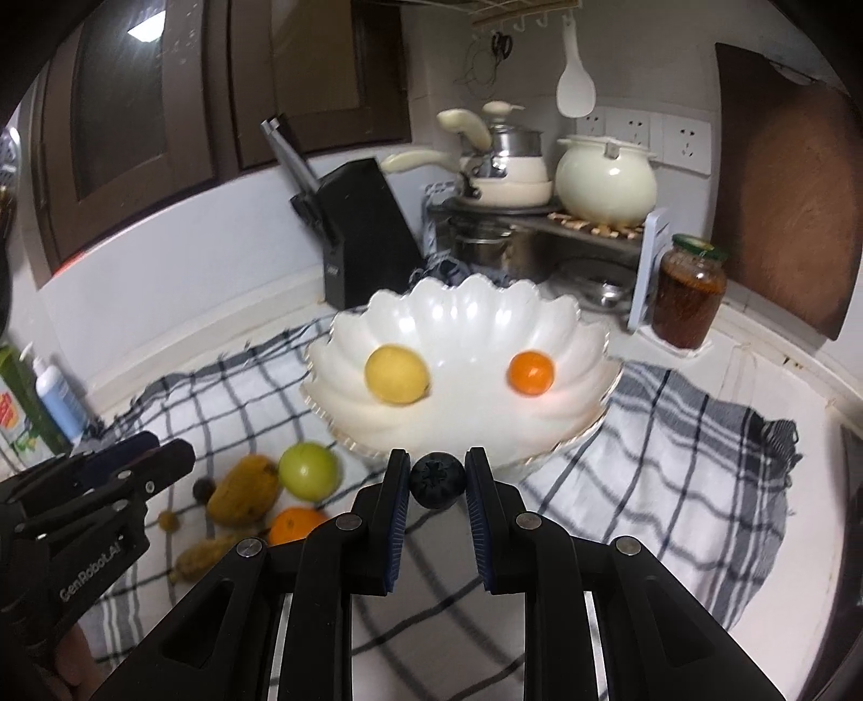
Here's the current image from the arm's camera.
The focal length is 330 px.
**Question:** First claim: the blueberry is not nearer the camera than the yellow lemon. Second claim: the yellow lemon is not nearer the camera than the blueberry. Which is accurate, the second claim or the first claim?
1. the first claim
2. the second claim
**Answer:** 2

**Question:** If you sort the yellow lemon and the small orange fruit seen at (532, 373) by x ascending, which is at index 0, the small orange fruit seen at (532, 373) or the yellow lemon?
1. the yellow lemon
2. the small orange fruit
**Answer:** 1

**Question:** Would the jar need a longer hook than the mango to pull it in to the camera?
1. no
2. yes
**Answer:** 2

**Question:** Suppose a pointer is wrongly resting on the yellow lemon instead of the mango. To fix it, should it slide left or right in the picture?
1. left
2. right
**Answer:** 1

**Question:** Suppose the frame gets spun around a half turn. Would the black knife block seen at (367, 232) then be to the left or right of the jar?
1. right
2. left
**Answer:** 1

**Question:** Scanning the photo from top to bottom, do you reach the black knife block seen at (367, 232) after the small orange fruit seen at (532, 373)?
1. yes
2. no
**Answer:** 2

